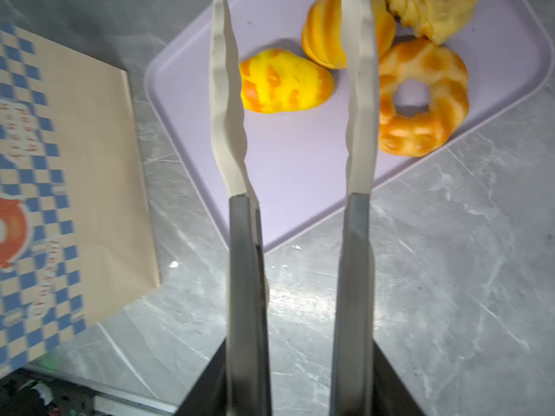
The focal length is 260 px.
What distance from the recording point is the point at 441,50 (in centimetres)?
22.2

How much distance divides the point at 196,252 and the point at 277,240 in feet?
0.380

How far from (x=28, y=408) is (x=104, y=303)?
0.301 metres

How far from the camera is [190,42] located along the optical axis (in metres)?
0.321

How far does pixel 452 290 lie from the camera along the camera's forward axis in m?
0.264

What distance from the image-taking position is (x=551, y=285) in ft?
0.773

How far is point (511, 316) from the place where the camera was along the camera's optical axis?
0.250 m

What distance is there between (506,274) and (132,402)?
0.522m

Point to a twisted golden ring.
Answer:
[423,96]

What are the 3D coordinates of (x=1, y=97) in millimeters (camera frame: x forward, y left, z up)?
(225, 225, 86)

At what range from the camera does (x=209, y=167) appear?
12.99 inches

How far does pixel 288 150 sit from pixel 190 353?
0.294 metres

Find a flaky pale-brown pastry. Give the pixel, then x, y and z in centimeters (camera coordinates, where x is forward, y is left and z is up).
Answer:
(425,1), at (20.5, -12.9, 16.9)

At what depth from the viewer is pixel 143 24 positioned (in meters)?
0.341

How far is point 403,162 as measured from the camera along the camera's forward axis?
0.866 ft

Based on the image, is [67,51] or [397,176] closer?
[397,176]

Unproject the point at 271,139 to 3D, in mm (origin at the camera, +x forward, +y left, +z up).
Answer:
(302, 5, 77)

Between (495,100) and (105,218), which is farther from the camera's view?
(105,218)

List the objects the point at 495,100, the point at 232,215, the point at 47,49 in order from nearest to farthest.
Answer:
the point at 232,215
the point at 495,100
the point at 47,49

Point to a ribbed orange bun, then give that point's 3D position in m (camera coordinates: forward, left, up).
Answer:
(329, 33), at (0.229, -0.050, 0.154)
